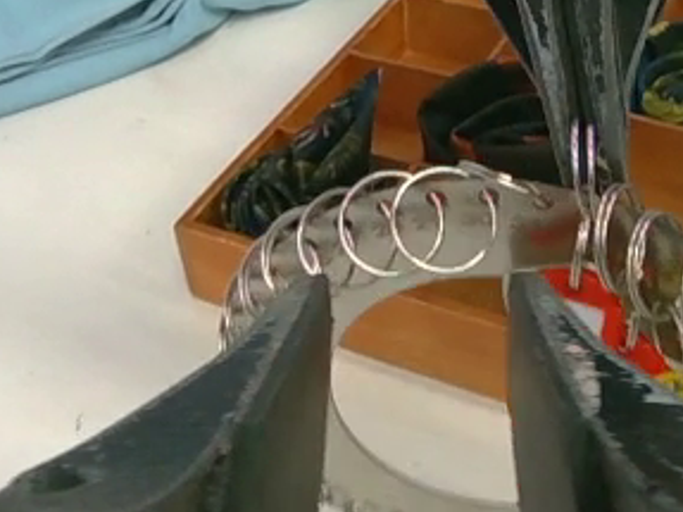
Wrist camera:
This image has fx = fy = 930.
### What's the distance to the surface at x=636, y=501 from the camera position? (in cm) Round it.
roughly 7 cm

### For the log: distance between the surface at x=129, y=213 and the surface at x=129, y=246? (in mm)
roughly 29 mm

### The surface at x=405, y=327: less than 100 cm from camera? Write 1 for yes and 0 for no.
1

